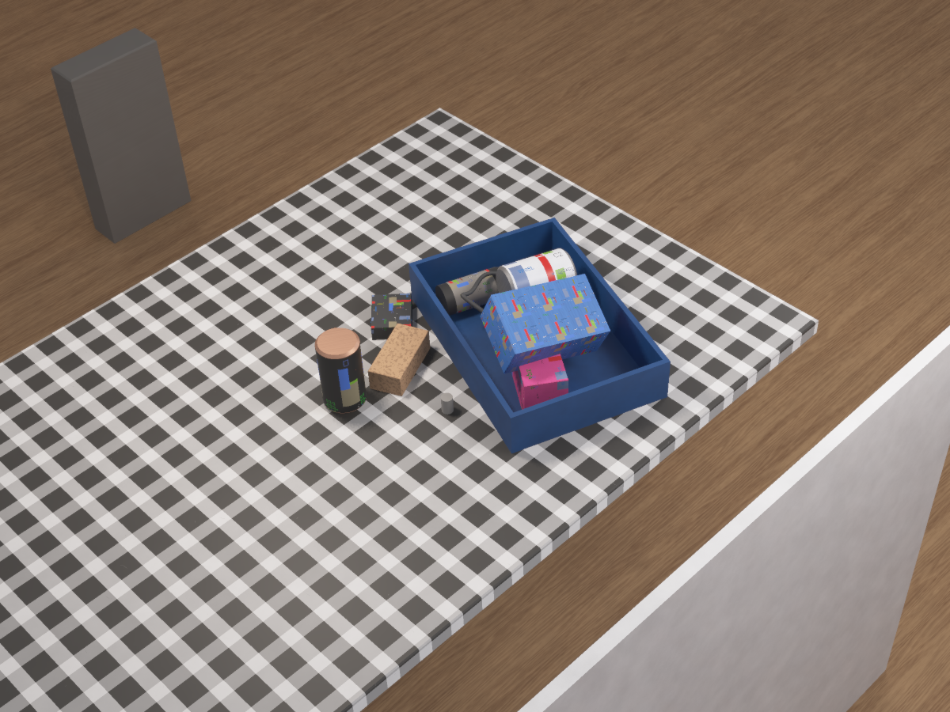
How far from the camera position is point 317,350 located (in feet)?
6.91

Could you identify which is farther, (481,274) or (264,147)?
(264,147)

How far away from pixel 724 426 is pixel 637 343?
0.97 meters

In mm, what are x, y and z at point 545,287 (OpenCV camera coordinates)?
(104, -101, 2142)

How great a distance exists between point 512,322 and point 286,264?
510 millimetres

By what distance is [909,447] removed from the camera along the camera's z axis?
6.863ft

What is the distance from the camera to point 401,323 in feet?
7.47

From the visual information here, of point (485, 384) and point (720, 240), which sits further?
point (720, 240)

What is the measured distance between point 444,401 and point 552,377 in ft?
0.55

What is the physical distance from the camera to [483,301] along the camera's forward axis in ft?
7.58

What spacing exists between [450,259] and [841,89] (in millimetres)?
2069

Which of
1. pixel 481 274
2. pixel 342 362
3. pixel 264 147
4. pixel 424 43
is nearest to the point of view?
pixel 342 362

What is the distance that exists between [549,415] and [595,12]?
2.54 meters

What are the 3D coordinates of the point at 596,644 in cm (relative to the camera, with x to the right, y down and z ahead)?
(13.9, 33.1, 165.8)

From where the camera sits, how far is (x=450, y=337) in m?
2.21

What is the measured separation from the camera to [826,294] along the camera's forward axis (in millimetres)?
3404

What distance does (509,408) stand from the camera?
6.788ft

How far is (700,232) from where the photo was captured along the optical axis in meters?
3.59

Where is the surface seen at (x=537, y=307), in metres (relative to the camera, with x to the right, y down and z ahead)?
(0.091, -0.071, 2.123)

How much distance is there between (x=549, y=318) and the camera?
2119mm

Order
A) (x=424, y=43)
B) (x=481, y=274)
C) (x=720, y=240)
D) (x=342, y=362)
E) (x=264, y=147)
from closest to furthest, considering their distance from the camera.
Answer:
(x=342, y=362), (x=481, y=274), (x=720, y=240), (x=264, y=147), (x=424, y=43)

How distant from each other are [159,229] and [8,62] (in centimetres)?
99.1

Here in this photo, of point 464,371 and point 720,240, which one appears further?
point 720,240
